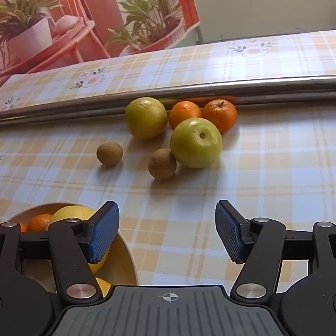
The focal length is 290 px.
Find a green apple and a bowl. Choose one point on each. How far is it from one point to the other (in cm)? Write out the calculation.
Green apple: at (197, 142), depth: about 25.3 cm
Bowl: at (124, 259), depth: about 20.7 cm
Gap in the image plane: about 10.7 cm
Depth gap = 25.3 - 20.7 = 4.6 cm
Distance = sqrt(gap in the image plane^2 + depth gap^2) = sqrt(10.7^2 + 4.6^2) = 11.6 cm
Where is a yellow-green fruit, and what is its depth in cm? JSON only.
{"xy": [146, 118], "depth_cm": 30.4}
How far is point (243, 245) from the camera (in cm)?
9.0
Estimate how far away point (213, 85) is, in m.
0.32
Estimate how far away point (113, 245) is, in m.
0.22
